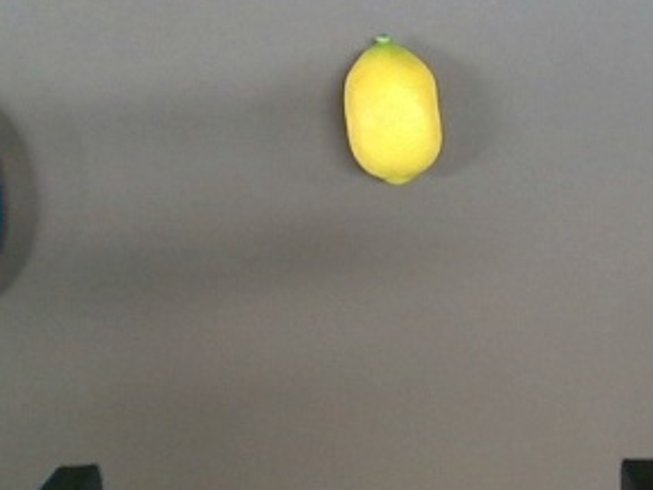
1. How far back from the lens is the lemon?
About 530 mm
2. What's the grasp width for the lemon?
About 57 mm
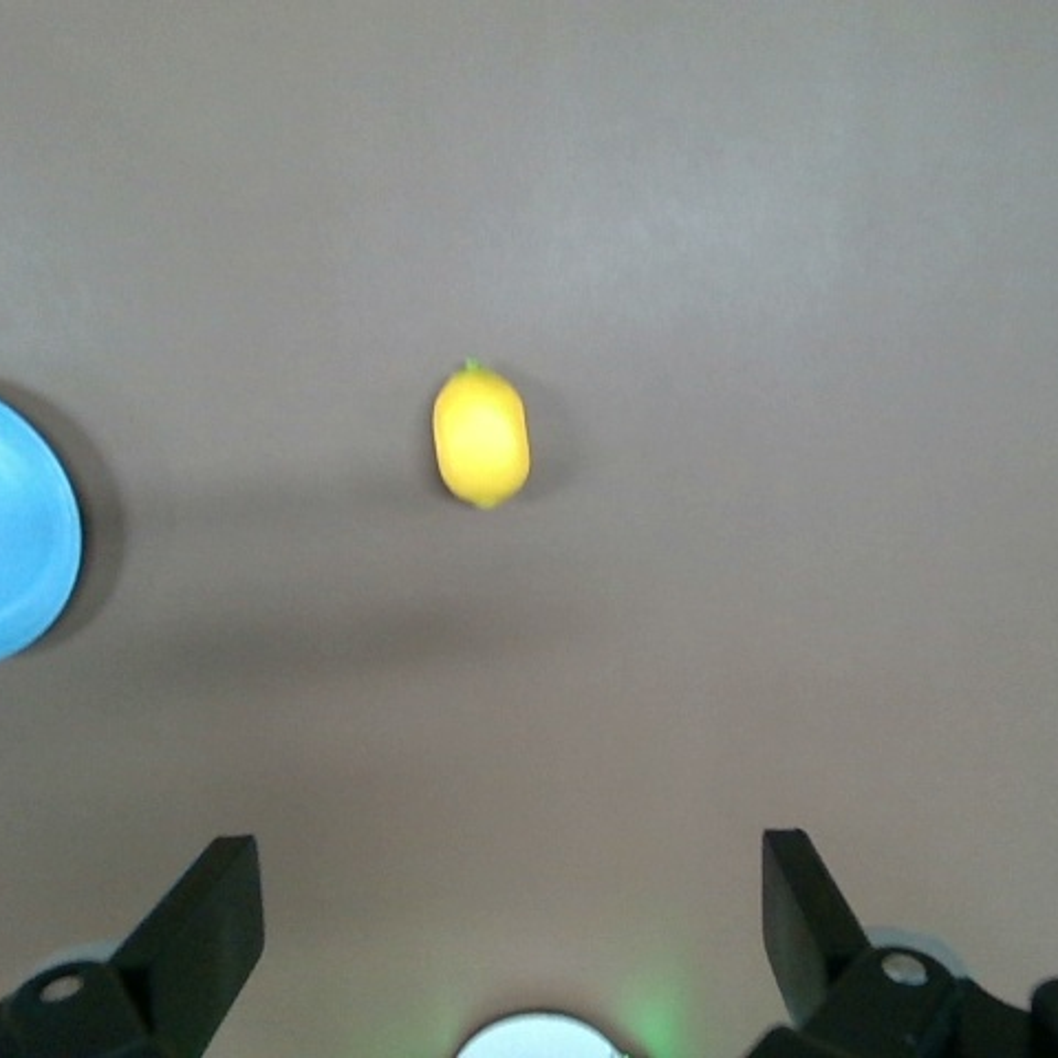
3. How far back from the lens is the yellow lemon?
About 520 mm
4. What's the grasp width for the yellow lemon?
About 57 mm
